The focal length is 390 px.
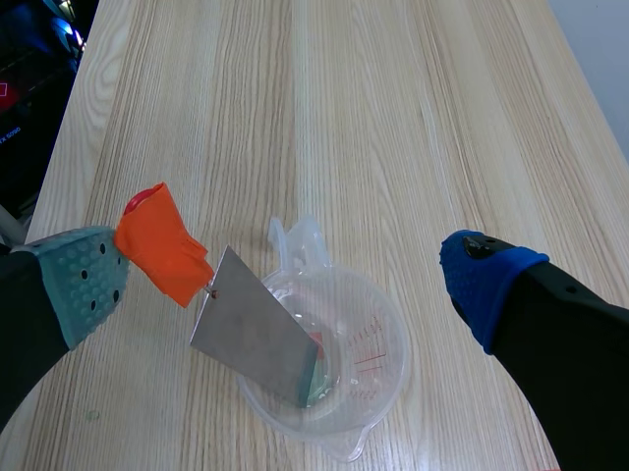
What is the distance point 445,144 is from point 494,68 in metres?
0.163

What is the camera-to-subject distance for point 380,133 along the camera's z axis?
39.3 cm

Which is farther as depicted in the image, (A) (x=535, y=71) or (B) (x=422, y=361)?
(A) (x=535, y=71)

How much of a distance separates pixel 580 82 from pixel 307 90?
0.373 m

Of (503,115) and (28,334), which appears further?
(503,115)

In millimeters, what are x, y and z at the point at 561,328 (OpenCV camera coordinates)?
(46, 18, 73)

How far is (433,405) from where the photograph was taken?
28.3cm

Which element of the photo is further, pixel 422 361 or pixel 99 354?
pixel 422 361

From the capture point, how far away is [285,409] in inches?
10.31

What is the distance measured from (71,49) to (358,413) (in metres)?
1.207

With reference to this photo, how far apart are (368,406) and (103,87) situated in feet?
1.163

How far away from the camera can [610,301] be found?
1.165 feet

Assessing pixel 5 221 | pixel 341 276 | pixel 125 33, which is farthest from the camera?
pixel 5 221

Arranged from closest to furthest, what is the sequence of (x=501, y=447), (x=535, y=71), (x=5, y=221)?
(x=501, y=447)
(x=535, y=71)
(x=5, y=221)

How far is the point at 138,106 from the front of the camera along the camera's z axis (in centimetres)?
35.1

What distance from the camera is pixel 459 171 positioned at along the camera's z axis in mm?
391

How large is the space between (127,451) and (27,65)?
3.473 ft

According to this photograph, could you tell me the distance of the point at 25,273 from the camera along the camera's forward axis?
0.077 m

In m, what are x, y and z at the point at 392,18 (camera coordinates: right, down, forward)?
(0.091, -0.274, 0.484)

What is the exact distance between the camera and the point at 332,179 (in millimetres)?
356

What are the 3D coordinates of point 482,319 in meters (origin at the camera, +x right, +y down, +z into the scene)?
(0.041, 0.022, 0.097)

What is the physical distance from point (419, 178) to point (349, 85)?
5.12 inches

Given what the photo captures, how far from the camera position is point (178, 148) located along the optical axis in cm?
33.9
